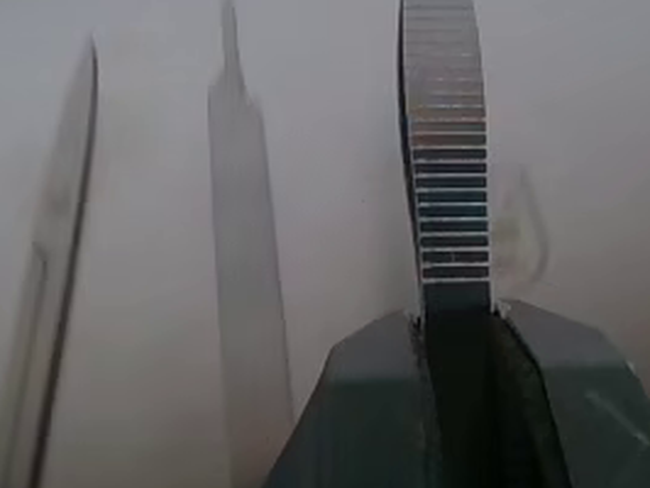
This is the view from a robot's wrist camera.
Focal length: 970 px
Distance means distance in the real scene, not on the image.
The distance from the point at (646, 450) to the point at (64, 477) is 9 cm.
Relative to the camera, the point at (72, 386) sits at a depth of 15 cm.
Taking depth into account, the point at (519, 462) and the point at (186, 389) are 8 cm apart.
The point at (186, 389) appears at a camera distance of 15 cm.
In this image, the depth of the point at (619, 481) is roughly 7 cm.
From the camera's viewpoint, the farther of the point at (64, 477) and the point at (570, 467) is the point at (64, 477).
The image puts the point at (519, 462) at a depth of 8 cm.
